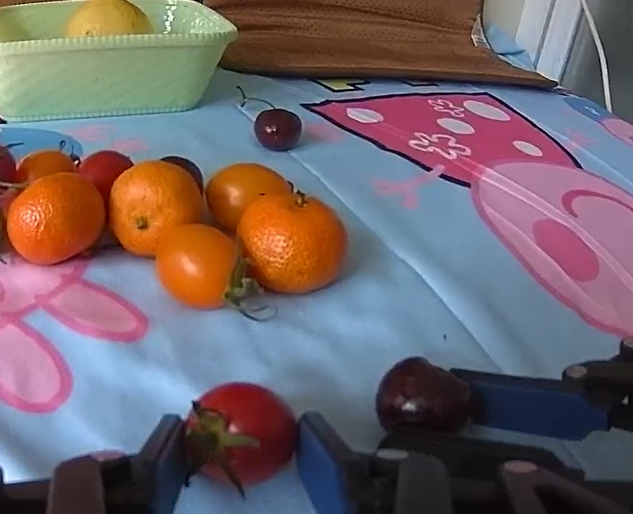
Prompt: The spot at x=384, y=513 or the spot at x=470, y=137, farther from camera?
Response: The spot at x=470, y=137

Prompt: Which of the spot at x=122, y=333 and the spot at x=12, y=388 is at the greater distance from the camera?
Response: The spot at x=122, y=333

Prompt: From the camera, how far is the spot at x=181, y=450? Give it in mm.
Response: 130 mm

